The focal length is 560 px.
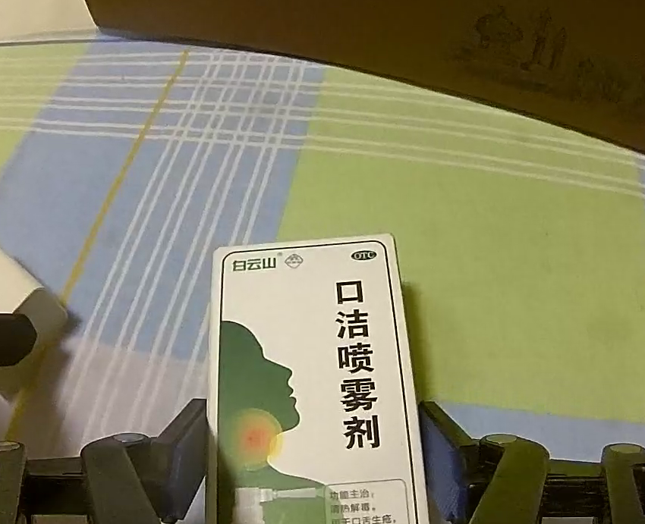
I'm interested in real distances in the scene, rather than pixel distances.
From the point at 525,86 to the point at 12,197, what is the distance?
235mm

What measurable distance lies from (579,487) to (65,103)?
282 millimetres

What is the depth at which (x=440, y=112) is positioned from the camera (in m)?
0.243

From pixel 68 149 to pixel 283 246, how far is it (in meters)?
0.153

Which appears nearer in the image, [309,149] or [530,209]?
[530,209]

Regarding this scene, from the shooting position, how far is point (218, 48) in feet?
0.910

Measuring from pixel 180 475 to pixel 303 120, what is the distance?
0.575 ft

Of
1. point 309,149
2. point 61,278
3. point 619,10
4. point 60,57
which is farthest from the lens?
point 60,57

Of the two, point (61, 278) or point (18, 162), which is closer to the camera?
point (61, 278)

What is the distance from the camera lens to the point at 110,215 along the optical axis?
0.224 m

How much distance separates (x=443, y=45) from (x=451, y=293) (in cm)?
10.8

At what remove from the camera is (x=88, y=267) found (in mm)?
211

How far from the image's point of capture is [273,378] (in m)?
0.134

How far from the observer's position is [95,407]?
180mm

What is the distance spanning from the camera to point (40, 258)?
215mm

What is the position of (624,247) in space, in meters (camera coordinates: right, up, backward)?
(0.118, 0.006, -0.200)

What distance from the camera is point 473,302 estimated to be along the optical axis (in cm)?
19.3

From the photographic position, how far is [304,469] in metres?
0.122

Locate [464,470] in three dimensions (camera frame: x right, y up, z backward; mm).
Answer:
(26, -38, -98)

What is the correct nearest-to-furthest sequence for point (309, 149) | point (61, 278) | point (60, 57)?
point (61, 278) → point (309, 149) → point (60, 57)

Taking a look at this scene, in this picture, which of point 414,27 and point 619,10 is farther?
point 414,27

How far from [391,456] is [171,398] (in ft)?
0.288

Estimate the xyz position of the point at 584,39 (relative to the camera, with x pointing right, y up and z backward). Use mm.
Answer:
(102, 87, -192)
